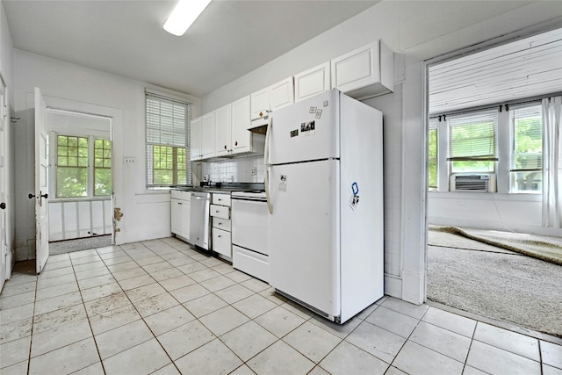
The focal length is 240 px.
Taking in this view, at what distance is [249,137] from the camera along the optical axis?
10.5 ft

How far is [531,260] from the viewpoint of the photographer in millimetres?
2994

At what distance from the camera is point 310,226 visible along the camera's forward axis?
5.91 ft

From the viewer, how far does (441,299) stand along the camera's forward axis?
207cm

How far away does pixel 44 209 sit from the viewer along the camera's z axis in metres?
2.97

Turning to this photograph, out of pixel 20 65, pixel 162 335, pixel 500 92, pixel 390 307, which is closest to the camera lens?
pixel 162 335

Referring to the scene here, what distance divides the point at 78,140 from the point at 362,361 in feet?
19.4

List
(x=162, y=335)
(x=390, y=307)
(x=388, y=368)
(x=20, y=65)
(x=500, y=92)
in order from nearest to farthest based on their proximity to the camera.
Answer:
(x=388, y=368) → (x=162, y=335) → (x=390, y=307) → (x=20, y=65) → (x=500, y=92)

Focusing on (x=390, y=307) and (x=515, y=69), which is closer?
(x=390, y=307)

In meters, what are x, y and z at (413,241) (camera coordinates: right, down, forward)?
(1.13, 0.47, 2.04)

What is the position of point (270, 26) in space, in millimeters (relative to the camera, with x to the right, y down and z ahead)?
(-111, -1766, 2631)

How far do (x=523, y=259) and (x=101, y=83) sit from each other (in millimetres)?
6395

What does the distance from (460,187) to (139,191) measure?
643cm

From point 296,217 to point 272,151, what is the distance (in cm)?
63

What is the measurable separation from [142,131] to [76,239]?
2374 mm

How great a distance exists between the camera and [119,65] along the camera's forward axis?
349 centimetres

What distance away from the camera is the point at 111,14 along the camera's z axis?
2.43m

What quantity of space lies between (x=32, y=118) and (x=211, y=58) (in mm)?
2491

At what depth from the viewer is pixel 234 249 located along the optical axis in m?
2.77

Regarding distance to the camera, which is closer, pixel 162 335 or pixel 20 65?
pixel 162 335

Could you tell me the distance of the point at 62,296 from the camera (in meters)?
2.12

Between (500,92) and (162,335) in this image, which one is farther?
(500,92)

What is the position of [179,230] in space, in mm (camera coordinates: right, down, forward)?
(-1700, 721, 4012)
